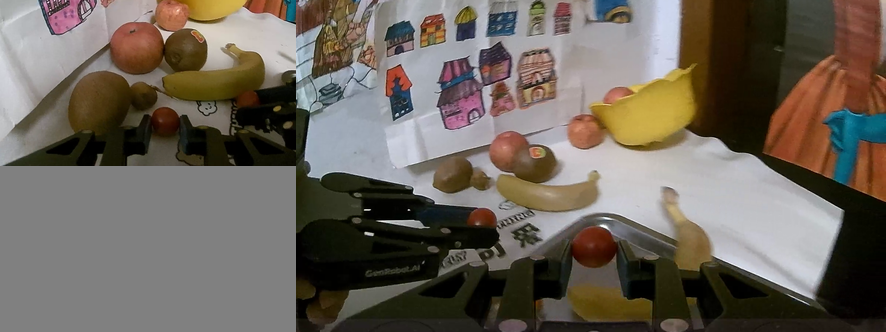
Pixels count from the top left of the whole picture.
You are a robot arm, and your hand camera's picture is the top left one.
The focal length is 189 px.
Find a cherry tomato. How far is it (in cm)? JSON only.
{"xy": [165, 120], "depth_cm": 14.2}
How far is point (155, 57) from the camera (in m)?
0.217
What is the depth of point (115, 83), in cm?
15.6
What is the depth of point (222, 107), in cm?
19.3
